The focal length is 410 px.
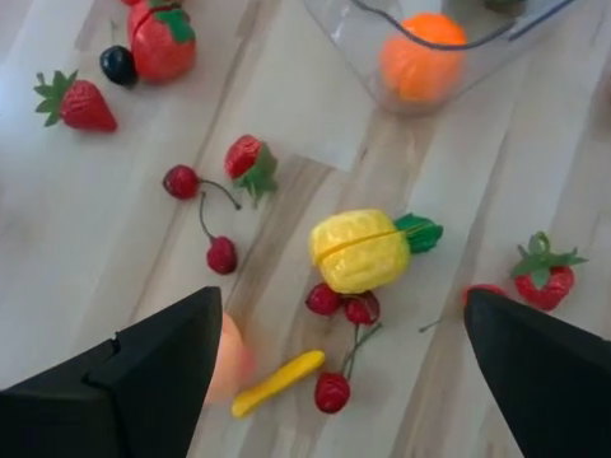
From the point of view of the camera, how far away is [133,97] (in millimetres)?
290

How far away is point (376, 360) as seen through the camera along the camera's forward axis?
26.0 centimetres

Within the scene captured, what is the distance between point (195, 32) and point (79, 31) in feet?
0.282

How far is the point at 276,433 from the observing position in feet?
0.849

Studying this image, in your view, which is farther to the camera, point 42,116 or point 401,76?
point 42,116

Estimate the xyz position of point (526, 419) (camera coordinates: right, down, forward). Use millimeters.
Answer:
(44, 38, 81)

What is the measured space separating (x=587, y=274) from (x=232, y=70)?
27.1cm

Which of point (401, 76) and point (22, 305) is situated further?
point (22, 305)

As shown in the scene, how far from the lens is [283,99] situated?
28.4cm

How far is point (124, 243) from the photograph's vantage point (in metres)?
0.278

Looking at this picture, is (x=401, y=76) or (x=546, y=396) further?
(x=401, y=76)

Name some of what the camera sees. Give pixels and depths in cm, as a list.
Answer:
- yellow fruit [363, 251]: 22.7 cm

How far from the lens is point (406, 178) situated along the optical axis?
0.894 feet

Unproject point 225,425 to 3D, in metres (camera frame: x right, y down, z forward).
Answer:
(-0.051, 0.126, 0.261)

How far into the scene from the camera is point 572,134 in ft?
0.885

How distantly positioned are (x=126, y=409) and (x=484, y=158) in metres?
0.266

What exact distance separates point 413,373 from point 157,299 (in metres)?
0.173

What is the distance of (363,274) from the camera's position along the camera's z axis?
22.9 centimetres
